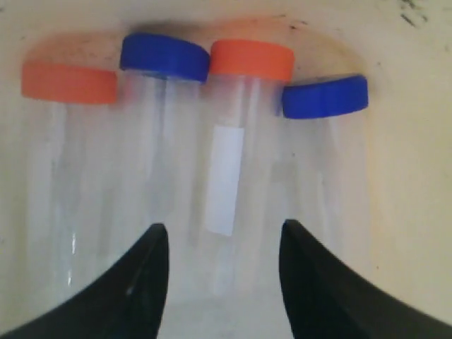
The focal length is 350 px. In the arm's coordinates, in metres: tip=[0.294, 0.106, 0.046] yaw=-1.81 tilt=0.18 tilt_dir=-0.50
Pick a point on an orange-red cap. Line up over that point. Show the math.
Orange-red cap: pixel (47, 81)
Going straight down, the gripper lands at: (217, 203)
Offset right in the picture: about -0.065 m
Offset up in the picture: about 0.054 m
Picture right, in the arm's axes = (cos(yaw), sin(yaw)) = (cos(-1.81), sin(-1.81)) = (-0.237, -0.972)
Picture up, in the arm's axes = (-sin(yaw), cos(yaw)) = (0.972, -0.237)
Move = offset right * picture right + offset up * picture up = -0.065 * (-0.237, -0.972) + 0.054 * (0.972, -0.237) = (0.068, 0.050) m
Target = tip + move = (0.294, 0.106) + (0.068, 0.050) = (0.362, 0.156) m
Distance to move = sqrt(0.068^2 + 0.050^2) = 0.084 m
Lined up to begin with (within 0.02 m)? 0.084 >= 0.02, so no
